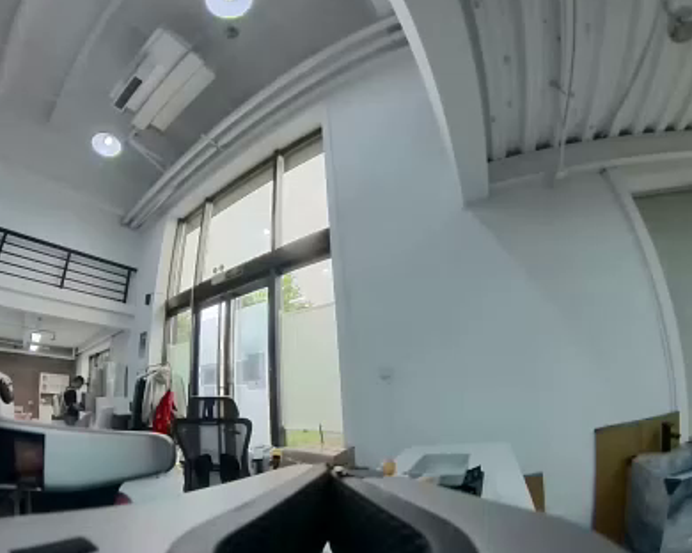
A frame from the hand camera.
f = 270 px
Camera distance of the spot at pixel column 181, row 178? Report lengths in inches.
Estimated at 173 inches.
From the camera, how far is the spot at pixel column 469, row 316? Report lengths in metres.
Roughly 1.73 metres from the viewpoint.
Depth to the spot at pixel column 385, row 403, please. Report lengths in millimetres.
I'd say 1775 millimetres.
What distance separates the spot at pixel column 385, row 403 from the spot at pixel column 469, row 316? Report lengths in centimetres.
Roughly 85 centimetres.
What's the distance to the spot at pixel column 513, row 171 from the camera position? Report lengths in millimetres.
1805 millimetres or so.
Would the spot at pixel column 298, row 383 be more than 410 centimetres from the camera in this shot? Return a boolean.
False
